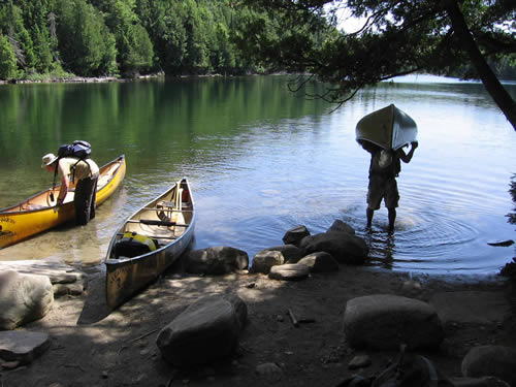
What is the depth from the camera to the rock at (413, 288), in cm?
667.2
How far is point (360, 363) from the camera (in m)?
4.254
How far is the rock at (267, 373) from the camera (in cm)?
433.2
